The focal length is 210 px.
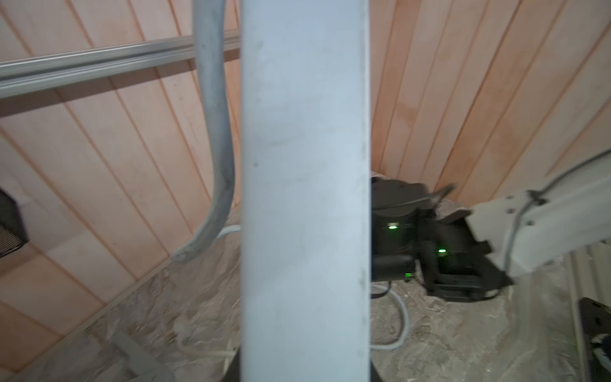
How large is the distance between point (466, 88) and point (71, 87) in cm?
76.8

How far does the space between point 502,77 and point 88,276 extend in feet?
3.024

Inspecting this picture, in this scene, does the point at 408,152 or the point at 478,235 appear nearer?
the point at 478,235

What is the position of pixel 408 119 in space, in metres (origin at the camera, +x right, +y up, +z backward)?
(0.317, 0.208, -0.627)

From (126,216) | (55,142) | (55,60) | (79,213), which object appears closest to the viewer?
(55,60)

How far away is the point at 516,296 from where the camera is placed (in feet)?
1.349

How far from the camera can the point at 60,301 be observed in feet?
1.181

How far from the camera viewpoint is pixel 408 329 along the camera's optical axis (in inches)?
14.87

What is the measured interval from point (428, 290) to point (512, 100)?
51.0 centimetres

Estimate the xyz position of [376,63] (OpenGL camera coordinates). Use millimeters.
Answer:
(217, 348, -605)

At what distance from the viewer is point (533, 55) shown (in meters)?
0.438

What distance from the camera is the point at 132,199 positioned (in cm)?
40.9

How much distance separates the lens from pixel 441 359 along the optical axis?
1.131ft

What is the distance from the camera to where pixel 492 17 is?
0.444 meters

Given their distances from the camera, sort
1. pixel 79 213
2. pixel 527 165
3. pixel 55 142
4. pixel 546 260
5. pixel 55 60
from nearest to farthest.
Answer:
1. pixel 546 260
2. pixel 55 60
3. pixel 55 142
4. pixel 79 213
5. pixel 527 165

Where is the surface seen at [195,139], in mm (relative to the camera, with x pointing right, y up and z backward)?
(-233, 116, -479)

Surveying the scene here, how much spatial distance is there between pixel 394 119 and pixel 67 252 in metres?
0.792

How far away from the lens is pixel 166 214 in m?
0.473

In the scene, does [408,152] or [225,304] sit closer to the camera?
[225,304]

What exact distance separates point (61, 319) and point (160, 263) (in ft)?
0.537

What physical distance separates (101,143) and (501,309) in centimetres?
75.1

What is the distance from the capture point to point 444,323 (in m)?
0.383

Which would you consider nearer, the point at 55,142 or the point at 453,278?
the point at 453,278
